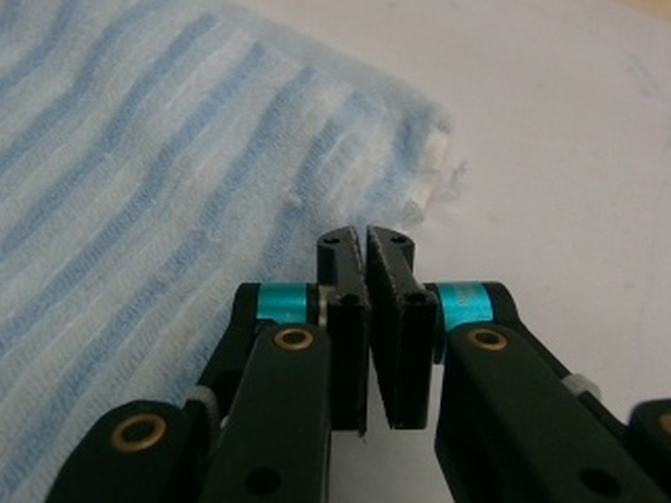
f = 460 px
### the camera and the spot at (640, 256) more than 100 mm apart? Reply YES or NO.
YES

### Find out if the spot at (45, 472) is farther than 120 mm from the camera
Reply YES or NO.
NO

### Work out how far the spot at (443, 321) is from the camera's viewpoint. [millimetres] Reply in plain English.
In camera coordinates, the spot at (443, 321) has a depth of 76 mm.

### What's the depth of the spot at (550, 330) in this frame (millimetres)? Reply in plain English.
In camera coordinates, the spot at (550, 330) has a depth of 117 mm.

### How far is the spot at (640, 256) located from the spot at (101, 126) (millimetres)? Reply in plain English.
The real-world distance between the spot at (640, 256) and the spot at (101, 126) is approximately 156 mm.

